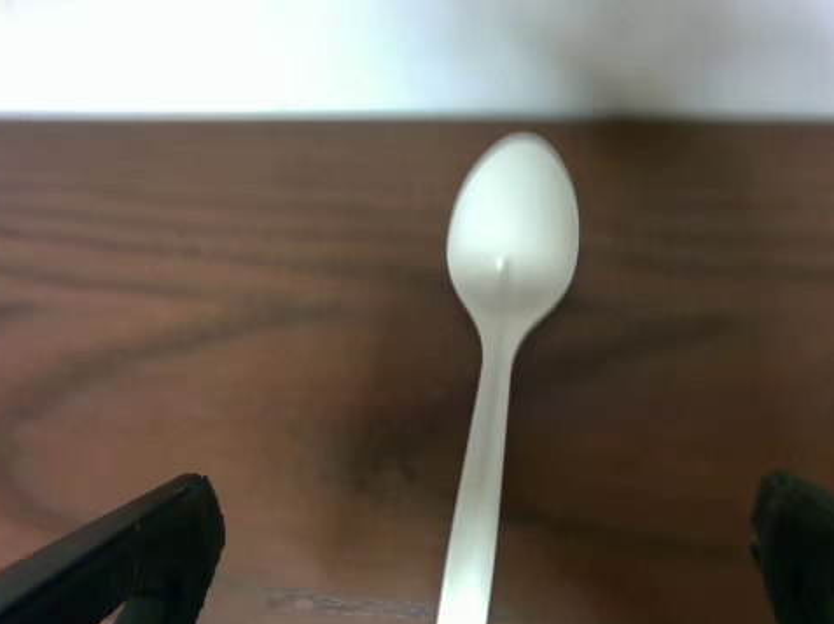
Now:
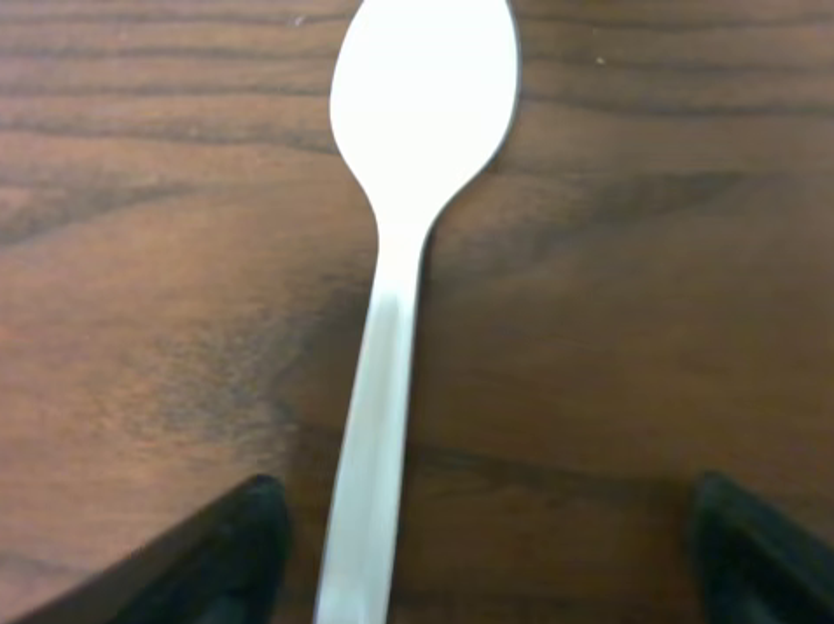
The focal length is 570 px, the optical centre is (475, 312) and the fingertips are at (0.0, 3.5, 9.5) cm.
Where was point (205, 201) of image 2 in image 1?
[352, 320]
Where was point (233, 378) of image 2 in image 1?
[371, 450]
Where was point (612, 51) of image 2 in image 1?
[644, 224]
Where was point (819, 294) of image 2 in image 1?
[789, 406]
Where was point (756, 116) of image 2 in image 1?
[747, 275]
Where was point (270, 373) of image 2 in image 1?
[398, 447]
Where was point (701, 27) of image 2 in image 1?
[708, 208]
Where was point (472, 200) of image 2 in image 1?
[546, 327]
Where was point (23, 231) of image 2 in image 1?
[216, 335]
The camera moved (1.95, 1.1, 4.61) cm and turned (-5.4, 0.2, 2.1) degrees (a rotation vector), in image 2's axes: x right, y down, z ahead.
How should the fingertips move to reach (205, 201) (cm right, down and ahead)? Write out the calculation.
Match in image 1: (352, 320)
Lens distortion: small
Corrected for the turn = (352, 320) rotated by (5.4, -0.2, -2.1) degrees = (349, 271)
Disparity in x = 349 - 205 = 144 px
Pixels from centre = 349 - 475 = -126 px
Depth = (focal length * move right - pixels from centre * move ahead) / disparity = (570 * 1.95 - (-126) * 4.61) / 144 = (1111.5 - (-580.86)) / 144 = 1692.36 / 144 = 11.8 cm
Right of the camera = (x - centre x) * depth / focal length = (205 - 475) * 11.8 / 570 = -5.6 cm
Down from the camera = (y - centre y) * depth / focal length = (201 - 312) * 11.8 / 570 = -2.3 cm
Offset = (right, down, depth) - fingertips = (-5.6, -2.3, 11.8) - (0.0, 3.5, 9.5) = (-5.6, -5.8, 2.3) cm
If I closed now, would that point be between the fingertips? no
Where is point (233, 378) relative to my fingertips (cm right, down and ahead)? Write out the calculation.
Match in image 1: (371, 450)
Lens distortion: small
Corrected for the turn = (371, 450) rotated by (5.4, -0.2, -2.1) degrees = (375, 398)
Disparity in x = 375 - 233 = 142 px
Pixels from centre = 375 - 475 = -100 px
Depth = (focal length * move right - pixels from centre * move ahead) / disparity = (570 * 1.95 - (-100) * 4.61) / 142 = (1111.5 - (-461)) / 142 = 1572.5 / 142 = 11.1 cm
Right of the camera = (x - centre x) * depth / focal length = (233 - 475) * 11.1 / 570 = -4.7 cm
Down from the camera = (y - centre y) * depth / focal length = (378 - 312) * 11.1 / 570 = 1.3 cm
Offset = (right, down, depth) - fingertips = (-4.7, 1.3, 11.1) - (0.0, 3.5, 9.5) = (-4.7, -2.2, 1.6) cm
If I closed now, would that point be between the fingertips? no
